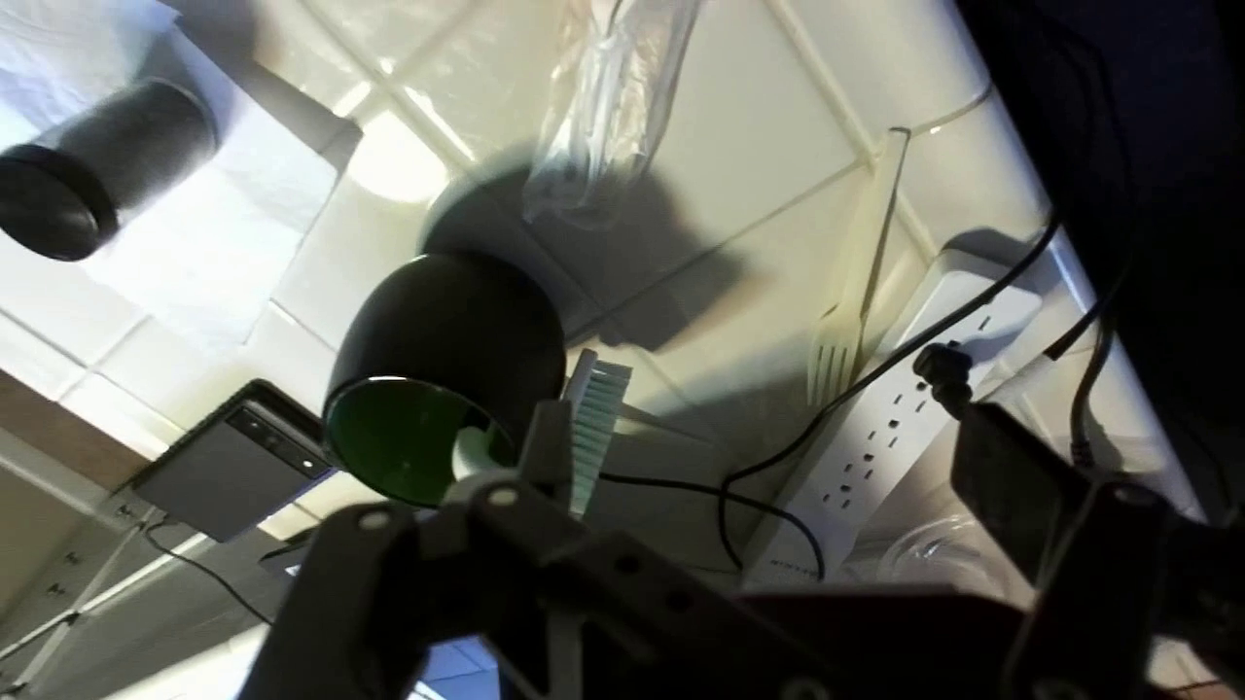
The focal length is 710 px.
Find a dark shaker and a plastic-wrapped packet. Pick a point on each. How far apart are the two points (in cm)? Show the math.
Dark shaker: at (105, 161), depth: about 28.4 cm
Plastic-wrapped packet: at (624, 35), depth: about 28.7 cm
Difference in the image plane: about 21.3 cm
Depth difference = 28.7 - 28.4 = 0.3 cm
Distance = sqrt(difference in the image plane^2 + depth difference^2) = sqrt(21.3^2 + 0.3^2) = 21.3 cm
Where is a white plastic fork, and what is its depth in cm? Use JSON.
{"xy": [840, 324], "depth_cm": 37.1}
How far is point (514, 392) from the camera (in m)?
0.302
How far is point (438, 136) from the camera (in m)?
0.335
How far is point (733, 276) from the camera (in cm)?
36.2
